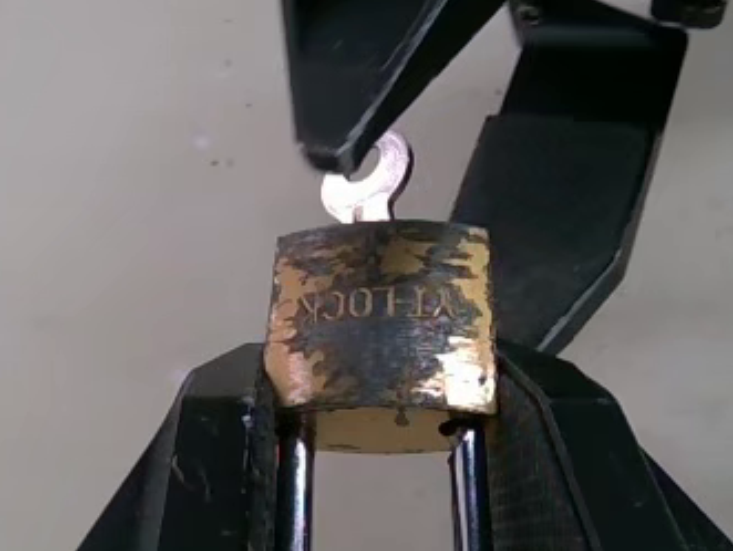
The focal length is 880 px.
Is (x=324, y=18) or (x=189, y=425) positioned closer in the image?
(x=189, y=425)

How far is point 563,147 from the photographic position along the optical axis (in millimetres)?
134

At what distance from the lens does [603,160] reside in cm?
13.2

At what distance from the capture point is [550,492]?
72 millimetres

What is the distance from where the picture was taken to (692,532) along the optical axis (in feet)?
0.221

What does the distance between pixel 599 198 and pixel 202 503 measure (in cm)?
8.2

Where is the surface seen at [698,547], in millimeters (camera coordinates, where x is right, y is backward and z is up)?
(25, -66, -20)

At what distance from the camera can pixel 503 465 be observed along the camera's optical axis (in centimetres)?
8.8

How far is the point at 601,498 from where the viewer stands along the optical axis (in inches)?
2.67

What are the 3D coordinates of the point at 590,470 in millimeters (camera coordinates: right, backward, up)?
(18, -71, -16)

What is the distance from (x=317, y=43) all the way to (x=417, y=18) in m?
0.012

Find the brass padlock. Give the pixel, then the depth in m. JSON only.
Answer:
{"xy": [379, 335], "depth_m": 0.092}

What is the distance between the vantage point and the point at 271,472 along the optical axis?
8.1cm

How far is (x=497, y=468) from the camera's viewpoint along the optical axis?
0.090 m

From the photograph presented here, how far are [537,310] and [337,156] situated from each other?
3.5 centimetres

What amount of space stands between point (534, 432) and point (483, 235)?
0.083ft

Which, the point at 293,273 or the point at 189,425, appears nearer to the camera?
the point at 189,425
